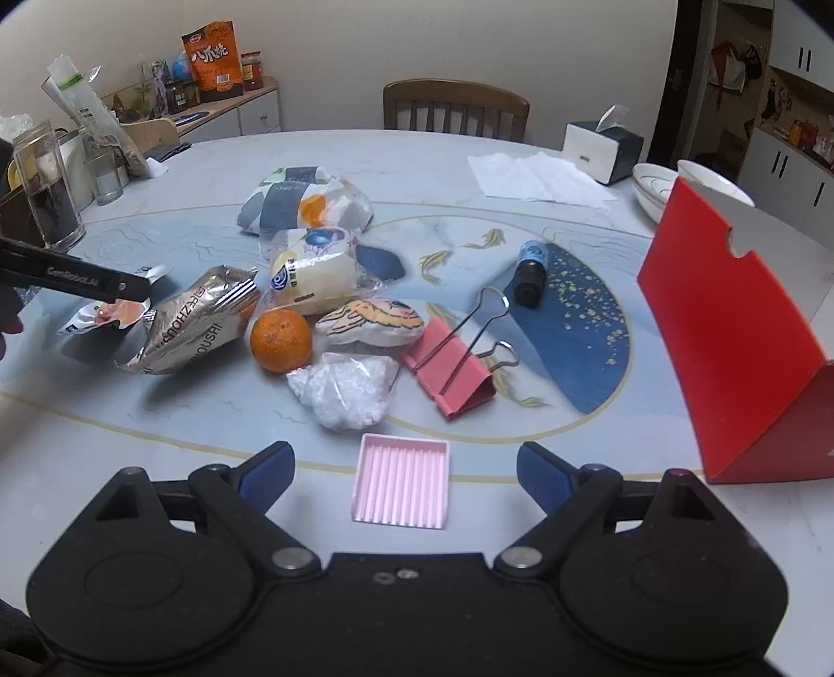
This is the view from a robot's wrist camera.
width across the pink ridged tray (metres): 0.044
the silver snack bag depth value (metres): 0.194
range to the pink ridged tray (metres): 0.176
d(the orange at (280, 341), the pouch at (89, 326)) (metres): 0.180
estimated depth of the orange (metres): 0.203
